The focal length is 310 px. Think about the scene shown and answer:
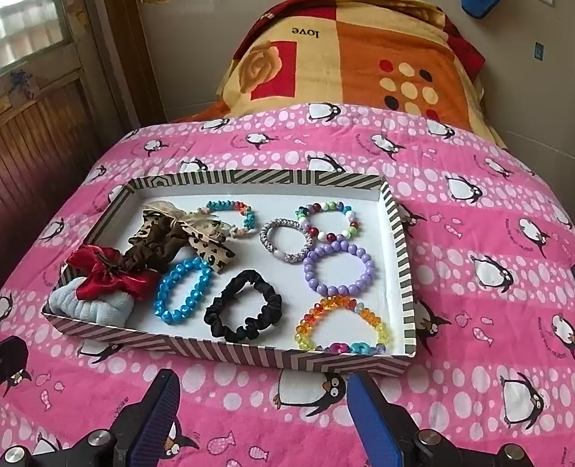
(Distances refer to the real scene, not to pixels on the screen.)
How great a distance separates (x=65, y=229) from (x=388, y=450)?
17.79 inches

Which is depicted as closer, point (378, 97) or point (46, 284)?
point (46, 284)

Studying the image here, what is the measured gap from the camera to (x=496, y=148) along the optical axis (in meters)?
0.451

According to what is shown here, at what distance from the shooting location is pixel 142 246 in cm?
28.5

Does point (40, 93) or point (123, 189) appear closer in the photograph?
point (123, 189)

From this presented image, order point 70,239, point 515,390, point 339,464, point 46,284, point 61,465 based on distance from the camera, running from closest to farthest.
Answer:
point 61,465 < point 339,464 < point 515,390 < point 46,284 < point 70,239

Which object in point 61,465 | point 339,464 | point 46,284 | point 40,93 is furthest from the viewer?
point 40,93

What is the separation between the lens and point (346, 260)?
0.299 m

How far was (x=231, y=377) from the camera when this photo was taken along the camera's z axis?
21.4cm

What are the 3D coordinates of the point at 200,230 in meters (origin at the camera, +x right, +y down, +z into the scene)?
(-0.083, -0.004, 0.291)

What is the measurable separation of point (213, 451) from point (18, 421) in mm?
202

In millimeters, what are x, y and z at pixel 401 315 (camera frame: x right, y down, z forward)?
(91, 61, 229)

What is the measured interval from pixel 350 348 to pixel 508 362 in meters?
0.153

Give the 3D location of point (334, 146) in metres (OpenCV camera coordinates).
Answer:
(0.068, -0.127, 0.435)

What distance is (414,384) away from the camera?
0.669ft

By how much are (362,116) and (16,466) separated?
1.743ft

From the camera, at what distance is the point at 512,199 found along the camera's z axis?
359 millimetres

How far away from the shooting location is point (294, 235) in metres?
0.327

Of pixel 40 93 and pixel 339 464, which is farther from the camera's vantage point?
pixel 40 93

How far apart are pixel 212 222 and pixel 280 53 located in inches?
17.34

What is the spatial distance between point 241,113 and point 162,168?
0.207m

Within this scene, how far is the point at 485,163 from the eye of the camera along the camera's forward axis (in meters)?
0.418

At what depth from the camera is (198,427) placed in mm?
183
